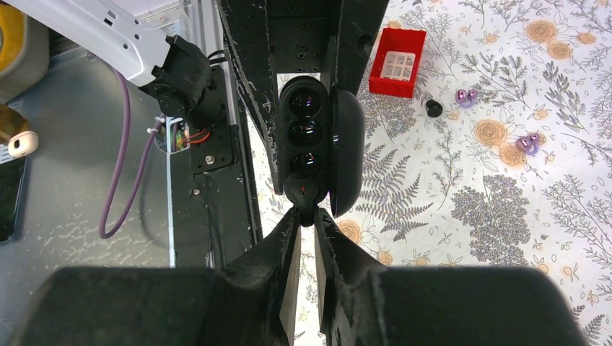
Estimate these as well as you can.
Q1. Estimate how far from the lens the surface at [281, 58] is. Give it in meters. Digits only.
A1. 0.181

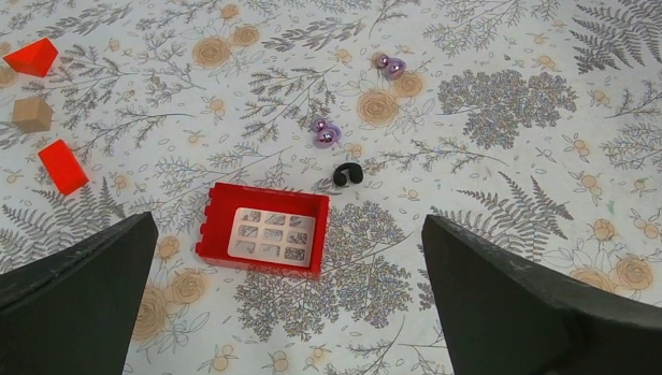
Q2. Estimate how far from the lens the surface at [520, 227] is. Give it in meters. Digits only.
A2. 0.410

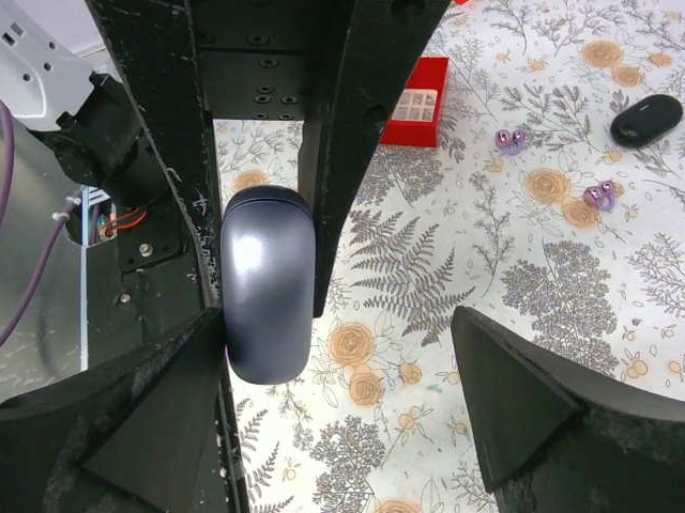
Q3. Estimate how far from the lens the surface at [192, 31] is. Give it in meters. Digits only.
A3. 0.101

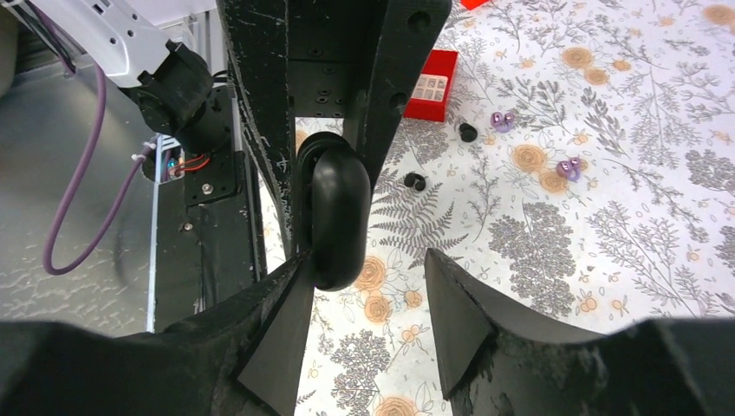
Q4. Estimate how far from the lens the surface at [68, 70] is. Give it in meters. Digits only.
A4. 0.642

